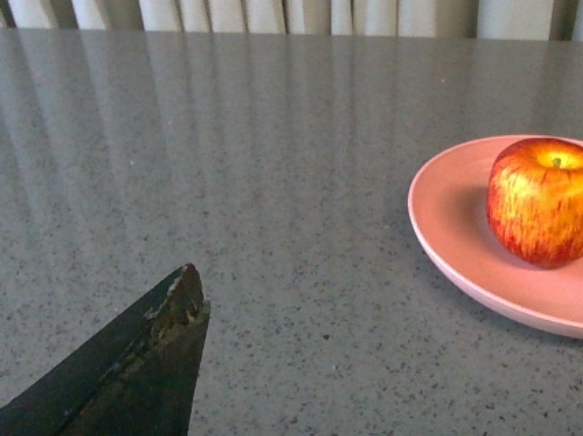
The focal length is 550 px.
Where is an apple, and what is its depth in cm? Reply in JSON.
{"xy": [548, 196], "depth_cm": 29.0}
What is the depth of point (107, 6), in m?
0.747
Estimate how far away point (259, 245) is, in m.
0.350
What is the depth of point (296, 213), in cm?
38.0
